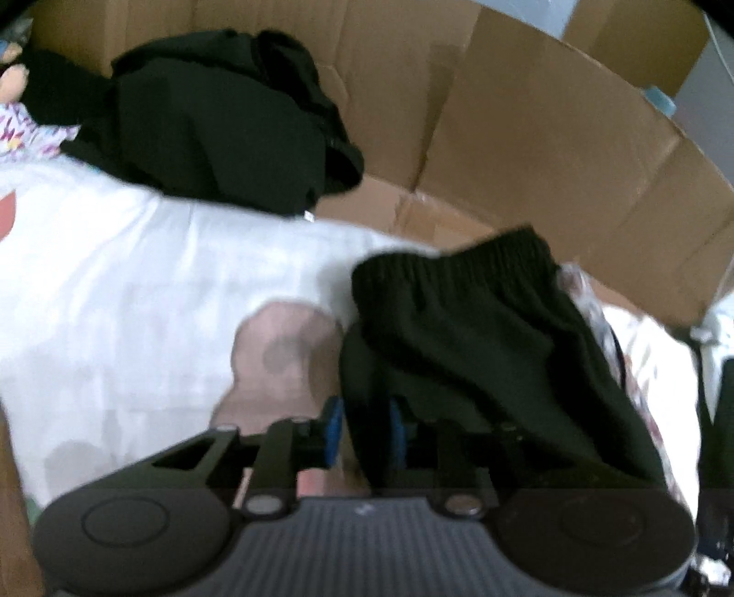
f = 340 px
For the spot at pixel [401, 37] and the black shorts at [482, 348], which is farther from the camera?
The spot at pixel [401, 37]
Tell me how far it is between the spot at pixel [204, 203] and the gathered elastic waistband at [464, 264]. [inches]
8.1 in
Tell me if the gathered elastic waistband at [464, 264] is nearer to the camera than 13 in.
Yes
